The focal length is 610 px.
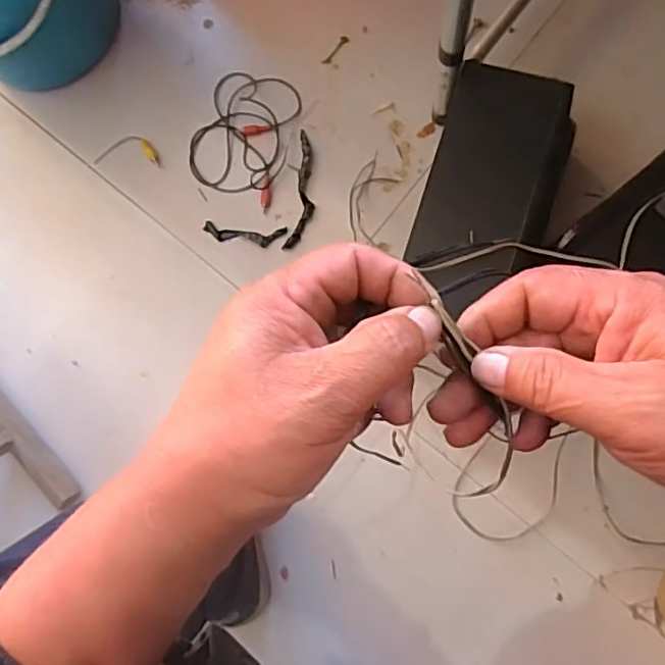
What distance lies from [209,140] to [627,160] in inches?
19.96

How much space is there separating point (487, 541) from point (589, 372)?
53.2 cm

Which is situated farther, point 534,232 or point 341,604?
point 341,604

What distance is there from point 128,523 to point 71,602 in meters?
0.030

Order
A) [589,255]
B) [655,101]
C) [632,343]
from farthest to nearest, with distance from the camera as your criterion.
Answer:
[655,101]
[589,255]
[632,343]

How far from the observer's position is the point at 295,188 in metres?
0.763

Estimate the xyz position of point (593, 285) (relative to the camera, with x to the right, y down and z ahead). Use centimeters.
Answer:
(9.7, -1.8, 22.8)

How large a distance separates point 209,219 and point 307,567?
17.33 inches

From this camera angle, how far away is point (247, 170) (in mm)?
775

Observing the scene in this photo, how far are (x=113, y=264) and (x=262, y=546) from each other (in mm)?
397

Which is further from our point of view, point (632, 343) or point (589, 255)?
point (589, 255)

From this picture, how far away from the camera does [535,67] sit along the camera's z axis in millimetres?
736

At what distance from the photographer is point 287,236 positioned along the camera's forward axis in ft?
2.487

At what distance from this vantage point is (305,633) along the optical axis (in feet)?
2.348

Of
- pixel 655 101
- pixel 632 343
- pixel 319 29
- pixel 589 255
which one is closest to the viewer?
pixel 632 343

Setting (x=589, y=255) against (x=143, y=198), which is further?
(x=143, y=198)

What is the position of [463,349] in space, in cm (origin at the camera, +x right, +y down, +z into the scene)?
(5.3, 0.7, 24.6)

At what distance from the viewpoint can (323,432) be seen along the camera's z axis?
0.679 feet

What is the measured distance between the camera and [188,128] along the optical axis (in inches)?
30.91

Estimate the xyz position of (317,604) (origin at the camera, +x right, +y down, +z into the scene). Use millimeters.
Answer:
(-17, 318, 717)

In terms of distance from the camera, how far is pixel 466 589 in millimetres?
692

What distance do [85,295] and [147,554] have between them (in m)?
0.642

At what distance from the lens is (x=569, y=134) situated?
62.0cm
